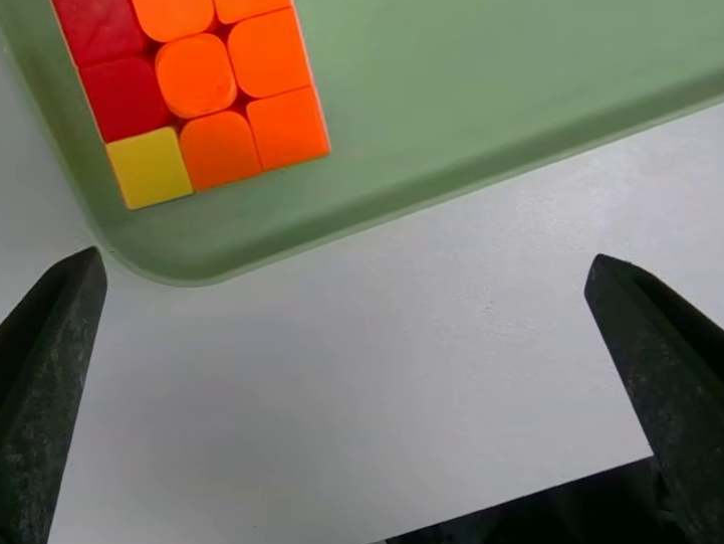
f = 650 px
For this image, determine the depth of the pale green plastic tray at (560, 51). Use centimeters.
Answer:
22.2 centimeters
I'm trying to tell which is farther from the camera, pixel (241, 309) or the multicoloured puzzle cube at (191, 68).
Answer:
pixel (241, 309)
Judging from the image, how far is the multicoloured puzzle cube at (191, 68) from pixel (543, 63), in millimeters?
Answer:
122 millimeters
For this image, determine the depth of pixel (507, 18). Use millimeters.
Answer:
216 millimeters
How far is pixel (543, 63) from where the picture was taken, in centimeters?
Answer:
22.2 centimeters
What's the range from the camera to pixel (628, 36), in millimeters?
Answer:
223 millimeters
